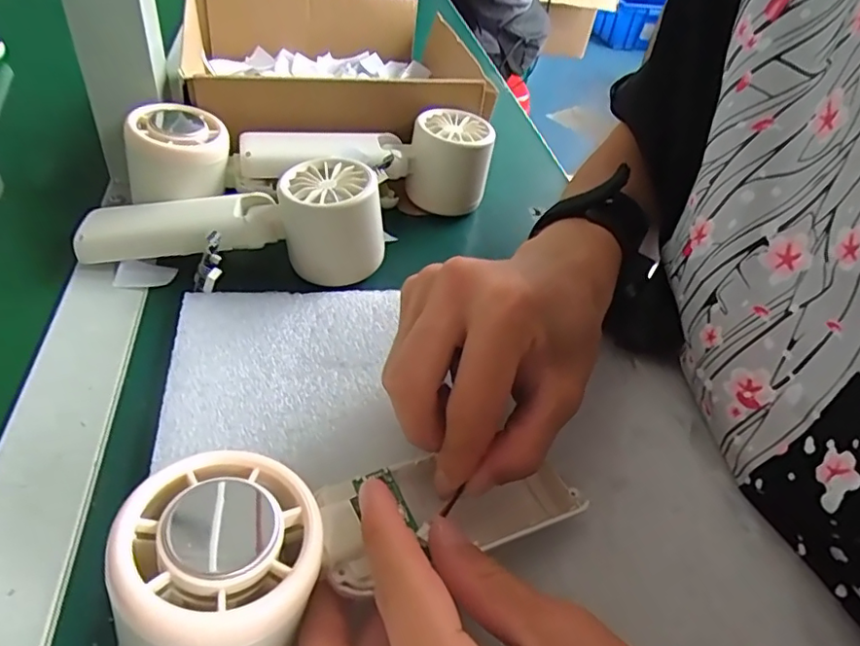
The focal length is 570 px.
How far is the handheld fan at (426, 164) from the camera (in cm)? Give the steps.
Edge pixels: (240, 134), (486, 182)
True size ≈ 16.7 cm
Size in pixels = sqrt((486 - 240)^2 + (182 - 134)^2) = 251 px
Depth = focal length * true size / size in pixels = 570 * 16.7 / 251 = 37.9 cm
